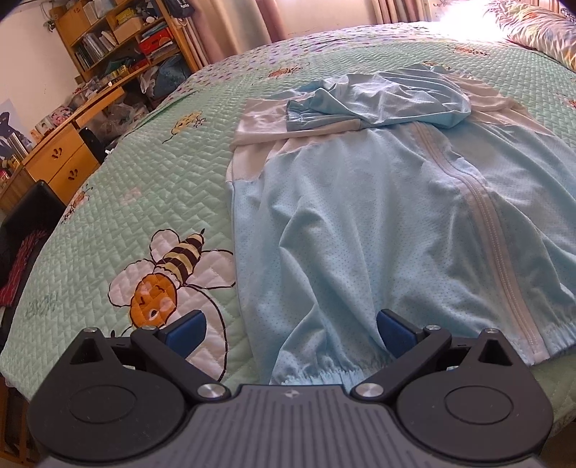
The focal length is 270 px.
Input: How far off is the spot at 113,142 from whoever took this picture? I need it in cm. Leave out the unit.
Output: 154.5
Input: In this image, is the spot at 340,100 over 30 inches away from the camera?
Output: No.
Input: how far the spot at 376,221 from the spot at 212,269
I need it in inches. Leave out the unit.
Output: 5.5
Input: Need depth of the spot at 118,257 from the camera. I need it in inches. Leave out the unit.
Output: 11.1
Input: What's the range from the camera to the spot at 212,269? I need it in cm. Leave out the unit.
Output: 22.3
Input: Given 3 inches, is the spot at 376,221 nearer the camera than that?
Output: No.
